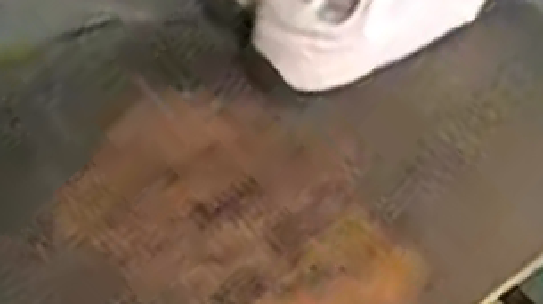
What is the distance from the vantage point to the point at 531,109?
0.833m

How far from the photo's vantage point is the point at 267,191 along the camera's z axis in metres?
0.795

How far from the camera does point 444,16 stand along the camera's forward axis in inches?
34.98

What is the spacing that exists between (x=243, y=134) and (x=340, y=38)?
110 mm

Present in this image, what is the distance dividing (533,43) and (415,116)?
136 mm

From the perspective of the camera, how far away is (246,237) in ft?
2.508

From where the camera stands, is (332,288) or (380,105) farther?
(380,105)

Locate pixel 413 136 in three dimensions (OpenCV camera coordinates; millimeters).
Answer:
(110, -12, 809)

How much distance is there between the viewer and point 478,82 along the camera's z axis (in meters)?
0.846

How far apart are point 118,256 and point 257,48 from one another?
0.216 m

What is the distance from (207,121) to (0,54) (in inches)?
10.89

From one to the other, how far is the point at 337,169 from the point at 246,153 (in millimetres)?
76

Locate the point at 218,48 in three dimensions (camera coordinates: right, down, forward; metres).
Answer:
(-0.045, -0.088, 0.900)

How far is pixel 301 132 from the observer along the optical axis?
83.5 cm

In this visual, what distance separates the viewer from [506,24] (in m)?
0.903

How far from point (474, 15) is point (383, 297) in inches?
12.48

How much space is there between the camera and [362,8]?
0.839 meters

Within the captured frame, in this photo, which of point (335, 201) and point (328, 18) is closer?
point (335, 201)

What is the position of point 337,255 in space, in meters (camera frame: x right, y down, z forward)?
(0.046, 0.073, 0.739)

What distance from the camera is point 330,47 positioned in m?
0.843
